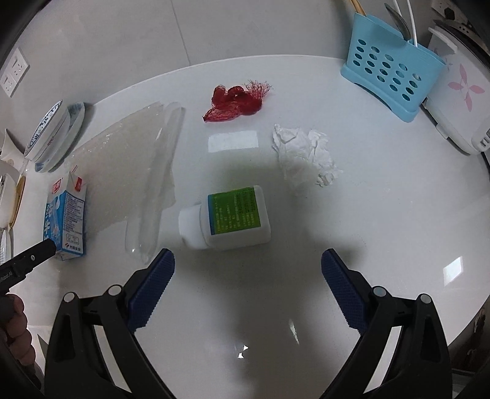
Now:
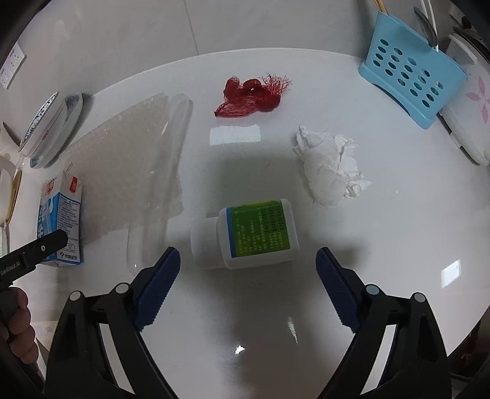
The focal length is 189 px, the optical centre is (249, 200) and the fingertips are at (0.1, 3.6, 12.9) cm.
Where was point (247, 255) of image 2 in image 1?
[224, 232]
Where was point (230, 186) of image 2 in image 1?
[216, 180]
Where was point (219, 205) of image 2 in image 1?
[206, 197]
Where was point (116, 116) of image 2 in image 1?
[116, 123]
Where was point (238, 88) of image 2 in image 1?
[223, 95]
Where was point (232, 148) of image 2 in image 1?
[219, 148]
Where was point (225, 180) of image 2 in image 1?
[212, 176]
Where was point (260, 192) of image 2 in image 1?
[241, 185]
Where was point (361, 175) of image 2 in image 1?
[334, 165]
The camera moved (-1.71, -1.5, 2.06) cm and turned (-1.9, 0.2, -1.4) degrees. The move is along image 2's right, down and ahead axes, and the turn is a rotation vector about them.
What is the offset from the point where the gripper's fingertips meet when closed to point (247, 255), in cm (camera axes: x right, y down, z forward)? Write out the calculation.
In image 1: (224, 232)
Lens distortion: small
Without the rotation = (224, 232) rotated by (1.9, -0.2, 1.4) degrees = (223, 225)
Disparity in y = 225 - 255 = -30 px
Pixels from centre = 225 - 200 = 25 px
Depth = (focal length * move down - pixels from centre * move ahead) / disparity = (189 * (-1.5) - 25 * 2.06) / (-30) = (-283.5 - 51.5) / (-30) = -335 / (-30) = 11.2 cm
Right of the camera = (x - centre x) * depth / focal length = (247 - 249) * 11.2 / 189 = -0.1 cm
Down from the camera = (y - centre y) * depth / focal length = (255 - 200) * 11.2 / 189 = 3.3 cm
From the fingertips = (right, down, depth) - fingertips = (-0.1, 3.3, 11.2) - (0.1, 3.6, 12.9) = (-0.2, -0.3, -1.7) cm
Between the fingers? yes
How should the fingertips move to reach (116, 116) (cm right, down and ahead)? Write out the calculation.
In image 1: (116, 123)
Lens distortion: too large to triangulate
Estimated depth ~ 20.9 cm
Right of the camera ~ -19.9 cm
Down from the camera ~ -12.5 cm
From the fingertips = (right, down, depth) - fingertips = (-19.9, -12.5, 20.9) - (0.1, 3.6, 12.9) = (-20.0, -16.1, 8.0) cm
Between the fingers? no
